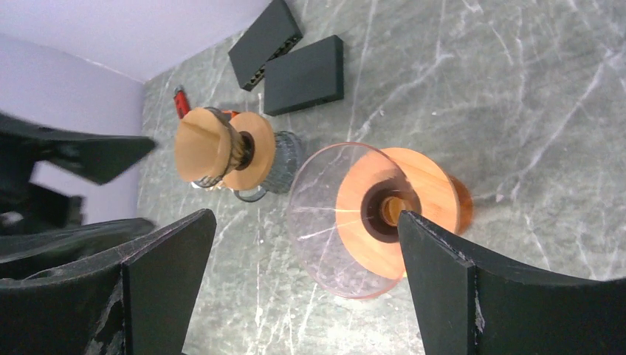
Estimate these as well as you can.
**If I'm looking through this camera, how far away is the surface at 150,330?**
The depth is 94 mm.

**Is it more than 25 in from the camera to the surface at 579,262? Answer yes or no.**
no

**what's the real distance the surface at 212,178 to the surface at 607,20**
~471 mm

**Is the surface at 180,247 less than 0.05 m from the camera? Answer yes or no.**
no

